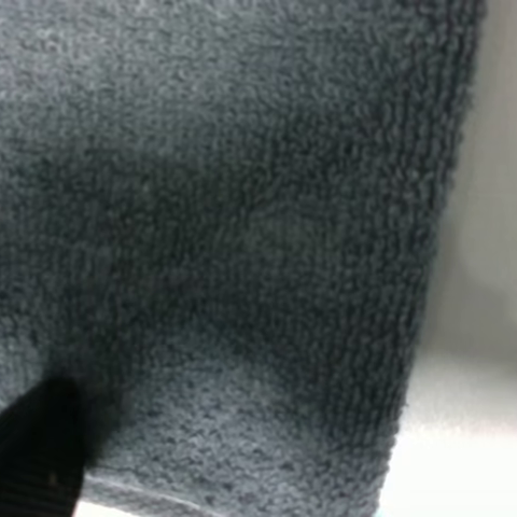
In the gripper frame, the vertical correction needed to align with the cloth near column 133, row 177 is 0.046 meters up.
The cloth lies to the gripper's left.
